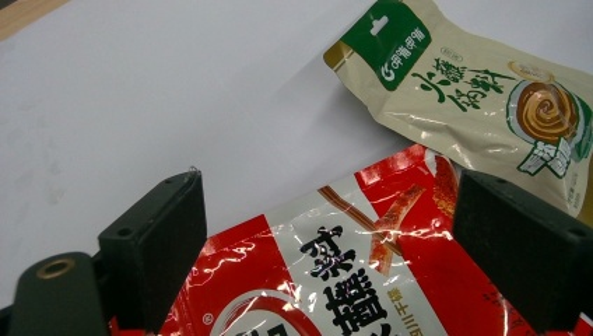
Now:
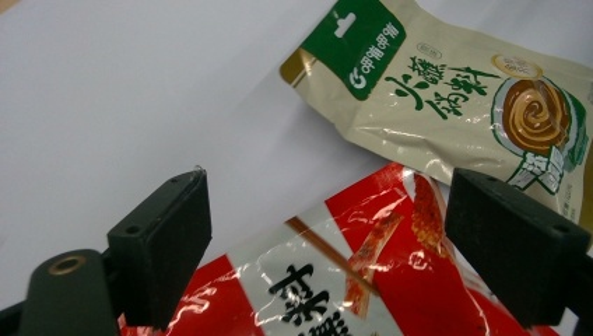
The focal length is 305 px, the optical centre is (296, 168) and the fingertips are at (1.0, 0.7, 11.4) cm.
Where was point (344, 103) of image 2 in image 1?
[376, 91]
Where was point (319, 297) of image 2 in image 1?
[346, 255]
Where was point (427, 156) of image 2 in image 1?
[447, 140]
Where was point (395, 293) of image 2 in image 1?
[416, 254]
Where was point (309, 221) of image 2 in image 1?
[340, 191]
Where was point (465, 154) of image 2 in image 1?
[482, 140]
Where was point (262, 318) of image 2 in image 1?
[293, 272]
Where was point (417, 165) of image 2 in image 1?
[438, 148]
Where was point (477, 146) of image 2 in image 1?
[493, 134]
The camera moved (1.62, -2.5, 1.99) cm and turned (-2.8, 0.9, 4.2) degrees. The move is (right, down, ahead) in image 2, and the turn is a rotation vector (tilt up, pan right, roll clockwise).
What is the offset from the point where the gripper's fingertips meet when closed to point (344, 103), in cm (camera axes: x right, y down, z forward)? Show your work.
In image 1: (376, 91)
Lens distortion: small
Without the rotation = (376, 91) rotated by (2.8, -0.9, -4.2) degrees = (366, 70)
Disparity in y = 70 - 103 = -33 px
Pixels from centre = 70 - 168 = -98 px
Depth = (focal length * move down - pixels from centre * move ahead) / disparity = (305 * (-2.5) - (-98) * 1.99) / (-33) = (-762.5 - (-195.02)) / (-33) = -567.48 / (-33) = 17.2 cm
Right of the camera = (x - centre x) * depth / focal length = (344 - 296) * 17.2 / 305 = 2.7 cm
Down from the camera = (y - centre y) * depth / focal length = (103 - 168) * 17.2 / 305 = -3.7 cm
From the fingertips = (right, down, depth) - fingertips = (2.7, -3.7, 17.2) - (1.0, 0.7, 11.4) = (1.7, -4.4, 5.8) cm
Between the fingers? no
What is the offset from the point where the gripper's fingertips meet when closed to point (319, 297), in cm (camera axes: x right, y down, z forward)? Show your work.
In image 1: (346, 255)
Lens distortion: small
Without the rotation = (346, 255) rotated by (2.8, -0.9, -4.2) degrees = (346, 235)
Disparity in y = 235 - 297 = -62 px
Pixels from centre = 235 - 168 = 67 px
Depth = (focal length * move down - pixels from centre * move ahead) / disparity = (305 * (-2.5) - 67 * 1.99) / (-62) = (-762.5 - 133.33) / (-62) = -895.83 / (-62) = 14.4 cm
Right of the camera = (x - centre x) * depth / focal length = (319 - 296) * 14.4 / 305 = 1.1 cm
Down from the camera = (y - centre y) * depth / focal length = (297 - 168) * 14.4 / 305 = 6.1 cm
From the fingertips = (right, down, depth) - fingertips = (1.1, 6.1, 14.4) - (1.0, 0.7, 11.4) = (0.1, 5.4, 3.0) cm
Between the fingers? no
